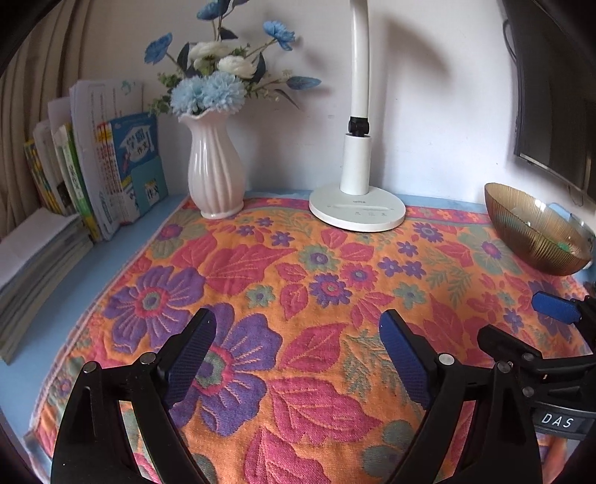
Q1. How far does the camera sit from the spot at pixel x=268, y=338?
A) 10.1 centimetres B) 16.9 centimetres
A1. B

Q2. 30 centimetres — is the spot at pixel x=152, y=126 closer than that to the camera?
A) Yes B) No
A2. B

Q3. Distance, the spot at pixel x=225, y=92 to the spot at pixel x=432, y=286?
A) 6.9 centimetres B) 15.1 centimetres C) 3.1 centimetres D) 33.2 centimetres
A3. D

